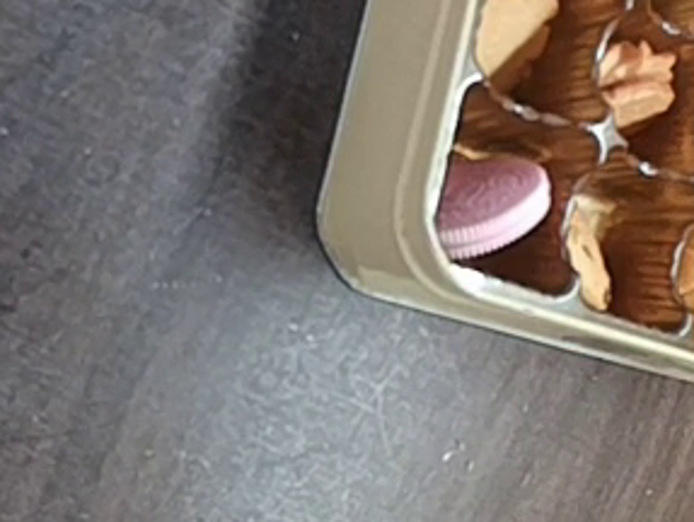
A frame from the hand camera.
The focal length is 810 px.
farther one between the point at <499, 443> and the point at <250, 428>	The point at <499, 443>
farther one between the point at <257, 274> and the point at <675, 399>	The point at <675, 399>
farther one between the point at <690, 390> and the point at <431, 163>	The point at <690, 390>
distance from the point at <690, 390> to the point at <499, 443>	0.090 meters
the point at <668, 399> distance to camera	0.280 meters
